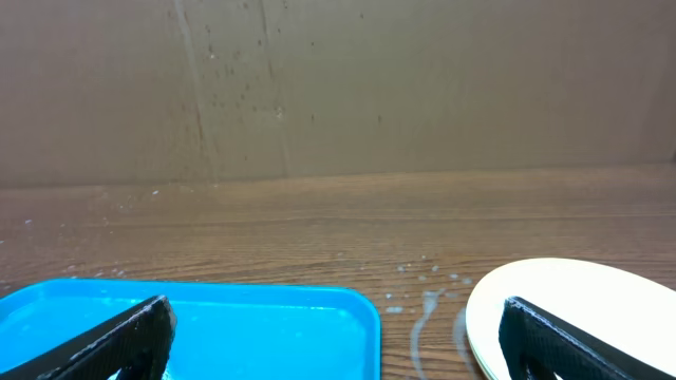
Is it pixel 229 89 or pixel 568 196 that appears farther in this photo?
pixel 229 89

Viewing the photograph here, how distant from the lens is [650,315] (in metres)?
0.276

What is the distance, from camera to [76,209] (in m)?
0.600

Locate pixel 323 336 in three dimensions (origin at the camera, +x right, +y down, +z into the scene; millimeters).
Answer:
(-10, 132, 305)

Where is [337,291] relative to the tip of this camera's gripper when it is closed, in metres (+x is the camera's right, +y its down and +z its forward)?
(0.003, 0.065, 0.236)

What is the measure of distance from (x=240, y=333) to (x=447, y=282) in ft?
0.695

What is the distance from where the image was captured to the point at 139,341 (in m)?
0.080

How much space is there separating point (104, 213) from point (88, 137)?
0.635 ft

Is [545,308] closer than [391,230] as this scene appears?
Yes

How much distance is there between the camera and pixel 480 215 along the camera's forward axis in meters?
0.464

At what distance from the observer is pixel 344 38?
0.541 m

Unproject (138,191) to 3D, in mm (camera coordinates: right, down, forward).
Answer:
(-373, 6, 648)

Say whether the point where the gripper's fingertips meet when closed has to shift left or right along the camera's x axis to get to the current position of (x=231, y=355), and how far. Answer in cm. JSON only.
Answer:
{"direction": "left", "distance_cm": 8.9}

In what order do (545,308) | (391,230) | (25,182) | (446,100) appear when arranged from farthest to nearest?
(25,182) → (446,100) → (391,230) → (545,308)

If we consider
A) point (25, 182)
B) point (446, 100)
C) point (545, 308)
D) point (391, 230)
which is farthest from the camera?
point (25, 182)

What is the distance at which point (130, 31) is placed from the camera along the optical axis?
22.57 inches

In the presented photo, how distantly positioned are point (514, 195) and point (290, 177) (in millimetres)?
376

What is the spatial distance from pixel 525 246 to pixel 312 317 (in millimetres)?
260

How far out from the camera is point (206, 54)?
575mm

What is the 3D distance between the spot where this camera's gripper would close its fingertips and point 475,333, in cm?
22.4

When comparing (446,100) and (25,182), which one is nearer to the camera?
(446,100)

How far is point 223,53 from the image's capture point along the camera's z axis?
572 millimetres

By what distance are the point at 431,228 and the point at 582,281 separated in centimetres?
17.5

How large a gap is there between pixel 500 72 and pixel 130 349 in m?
0.592

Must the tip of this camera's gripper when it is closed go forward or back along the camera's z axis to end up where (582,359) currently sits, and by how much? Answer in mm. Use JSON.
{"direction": "back", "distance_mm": 30}

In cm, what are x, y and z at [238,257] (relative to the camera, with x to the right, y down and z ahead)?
(-12.2, 8.6, 43.3)

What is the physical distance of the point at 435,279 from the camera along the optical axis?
36.1cm
